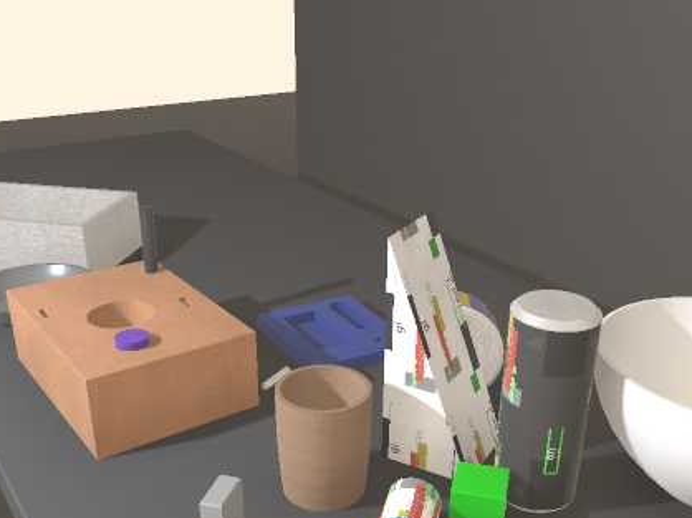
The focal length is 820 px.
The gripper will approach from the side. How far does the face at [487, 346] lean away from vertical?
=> 1°.
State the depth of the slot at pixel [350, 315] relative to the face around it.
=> 0.9 cm.
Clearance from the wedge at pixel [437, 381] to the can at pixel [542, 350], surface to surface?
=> 1.4 cm.
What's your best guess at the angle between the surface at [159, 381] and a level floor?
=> 90°.
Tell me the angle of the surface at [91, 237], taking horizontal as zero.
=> 89°.
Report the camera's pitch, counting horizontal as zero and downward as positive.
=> 21°.
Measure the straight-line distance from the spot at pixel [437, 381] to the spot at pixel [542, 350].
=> 8.6 cm.
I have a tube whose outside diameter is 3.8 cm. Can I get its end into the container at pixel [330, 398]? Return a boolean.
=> True
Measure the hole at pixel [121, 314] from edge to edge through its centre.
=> 5.1 cm.
